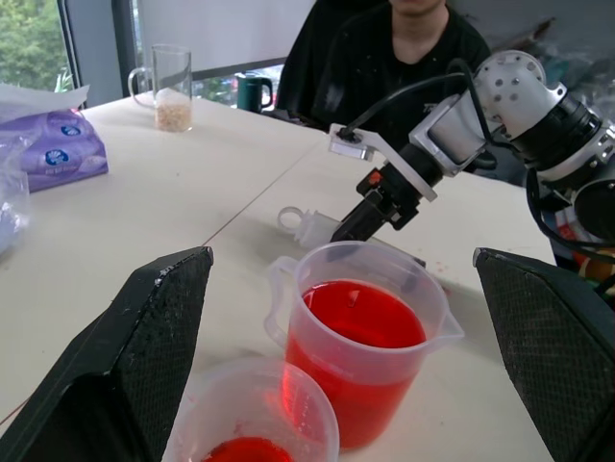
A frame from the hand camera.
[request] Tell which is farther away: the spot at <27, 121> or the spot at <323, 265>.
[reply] spot at <27, 121>
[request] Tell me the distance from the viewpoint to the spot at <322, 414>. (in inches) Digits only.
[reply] 7
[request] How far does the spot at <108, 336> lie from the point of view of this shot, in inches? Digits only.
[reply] 2
